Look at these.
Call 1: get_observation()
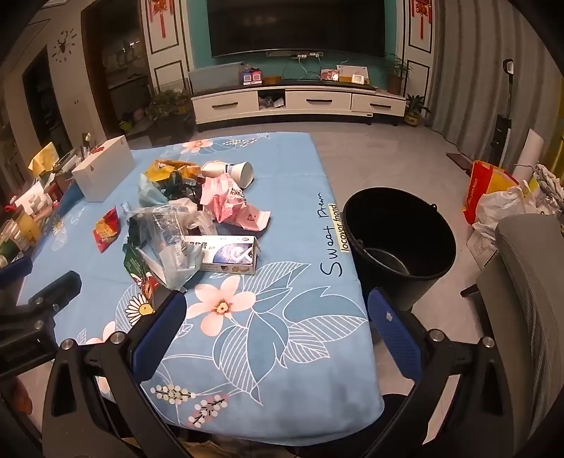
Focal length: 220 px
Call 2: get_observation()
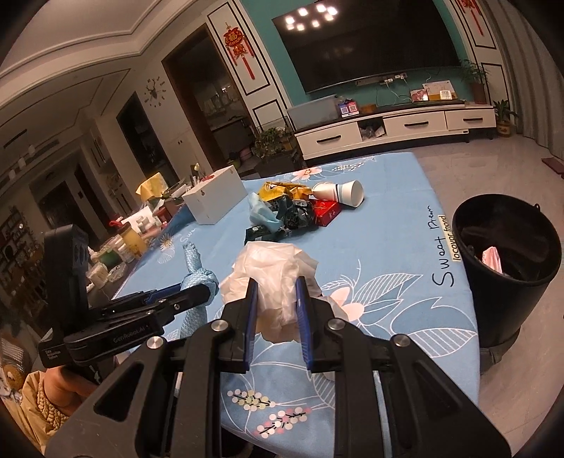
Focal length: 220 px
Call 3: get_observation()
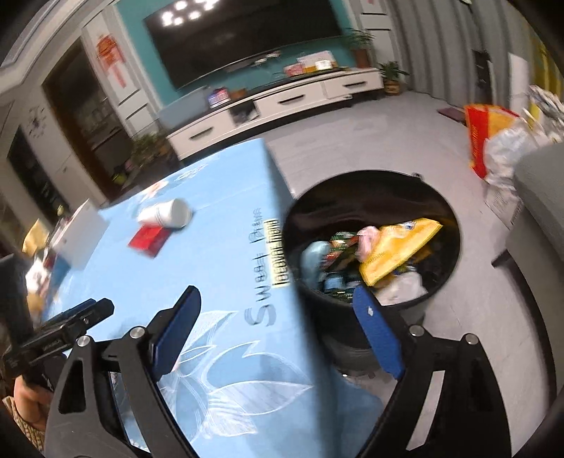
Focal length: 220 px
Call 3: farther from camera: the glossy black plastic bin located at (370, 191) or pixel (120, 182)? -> Pixel (120, 182).
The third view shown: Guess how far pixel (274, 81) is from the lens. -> Approximately 66.5 inches.
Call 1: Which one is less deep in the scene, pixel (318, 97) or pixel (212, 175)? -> Pixel (212, 175).
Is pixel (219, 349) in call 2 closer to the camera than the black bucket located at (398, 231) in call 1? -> Yes.
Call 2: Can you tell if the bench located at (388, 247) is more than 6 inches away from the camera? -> Yes.
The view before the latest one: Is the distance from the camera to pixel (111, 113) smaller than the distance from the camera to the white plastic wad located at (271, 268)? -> No.
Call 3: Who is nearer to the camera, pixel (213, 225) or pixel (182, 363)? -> Pixel (182, 363).
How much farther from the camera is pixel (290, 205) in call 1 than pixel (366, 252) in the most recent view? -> 5.7 inches.
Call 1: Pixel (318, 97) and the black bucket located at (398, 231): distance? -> Approximately 65.1 inches.
